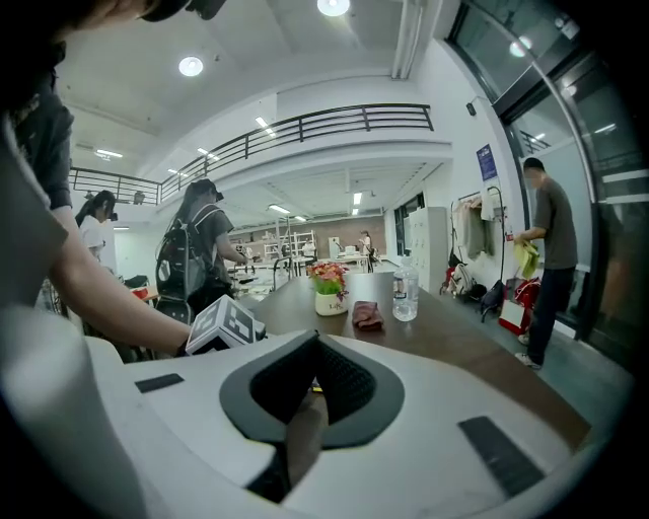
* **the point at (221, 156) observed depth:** 288.8 cm
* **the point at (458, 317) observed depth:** 36.4 cm
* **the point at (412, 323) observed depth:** 39.9 cm
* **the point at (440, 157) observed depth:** 195.5 cm
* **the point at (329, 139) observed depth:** 216.5 cm
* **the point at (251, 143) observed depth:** 268.6 cm
